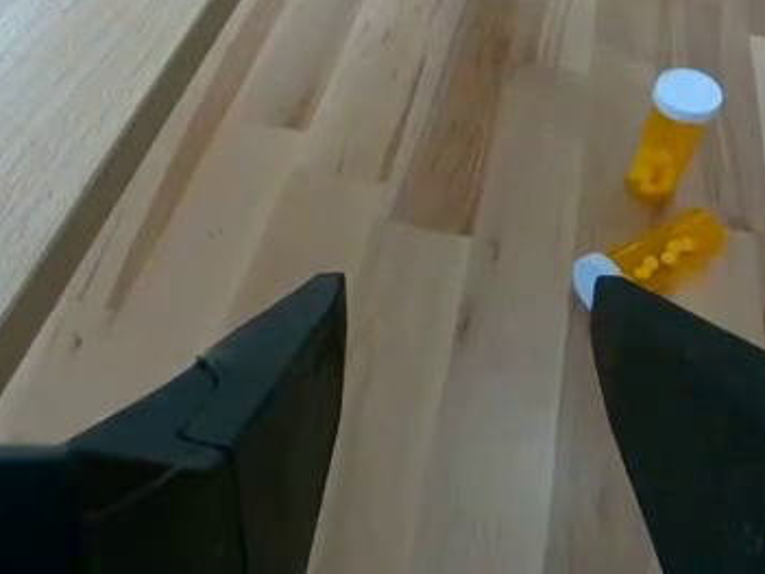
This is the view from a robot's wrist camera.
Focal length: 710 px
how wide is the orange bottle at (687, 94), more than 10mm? yes
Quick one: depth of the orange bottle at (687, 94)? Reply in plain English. I'd estimate 288mm.
